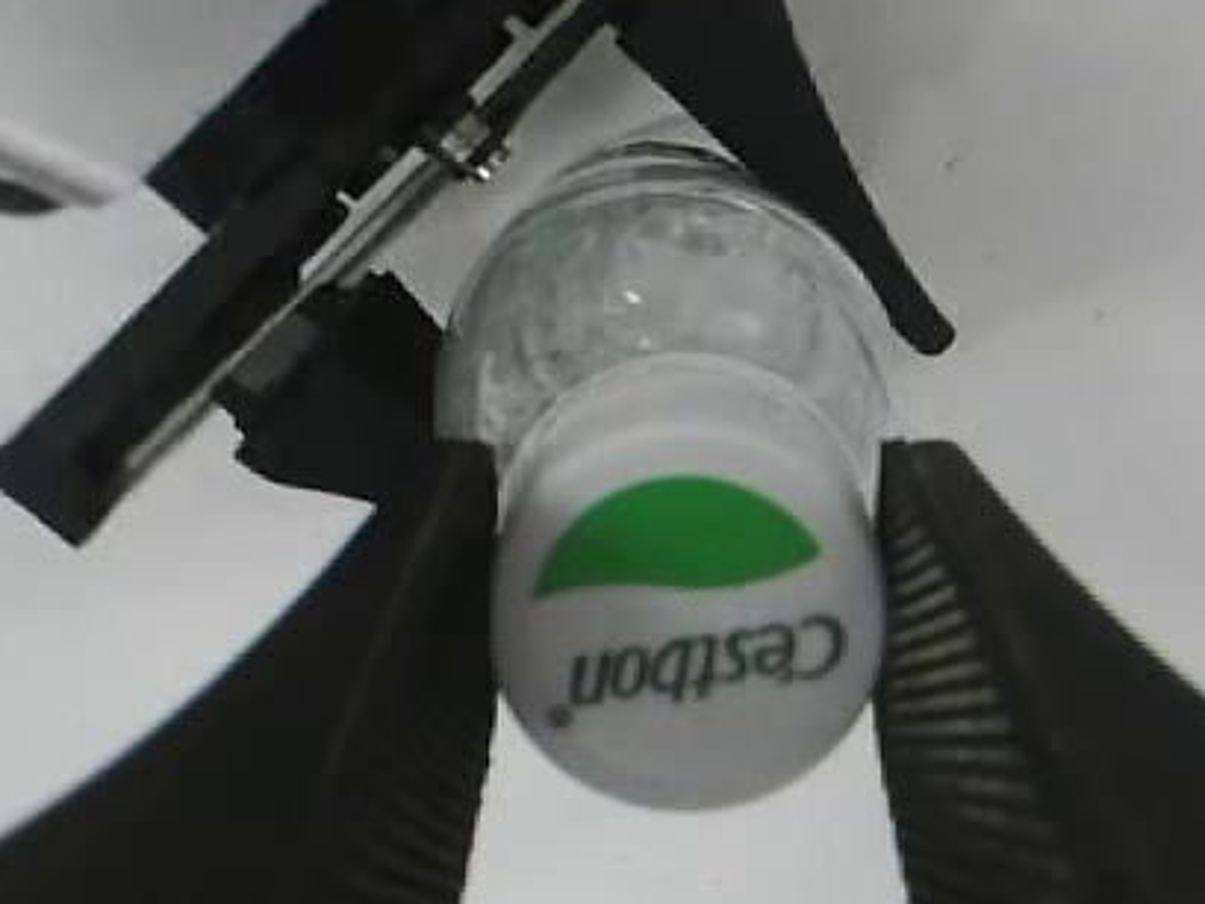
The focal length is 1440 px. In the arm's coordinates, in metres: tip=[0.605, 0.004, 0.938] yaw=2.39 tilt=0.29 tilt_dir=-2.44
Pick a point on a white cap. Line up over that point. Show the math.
White cap: pixel (684, 613)
Spot straight below the gripper: (691, 551)
Gap right in the picture ≈ -0.001 m
Gap up in the picture ≈ 0.001 m
Picture right, in the arm's axes = (cos(yaw), sin(yaw)) = (cos(2.39), sin(2.39)) = (-0.731, 0.683)
Picture up, in the arm's axes = (-sin(yaw), cos(yaw)) = (-0.683, -0.731)
Move = gap right · picture right + gap up · picture up = -0.001 · (-0.731, 0.683) + 0.001 · (-0.683, -0.731) = (0.000, -0.001) m
Target = tip + move = (0.605, 0.004) + (0.000, -0.001) = (0.605, 0.003) m
Length of the move = √(0.000² + (-0.001)²) = 0.001 m
Lined up already (within 0.02 m)? 0.001 < 0.02, so yes
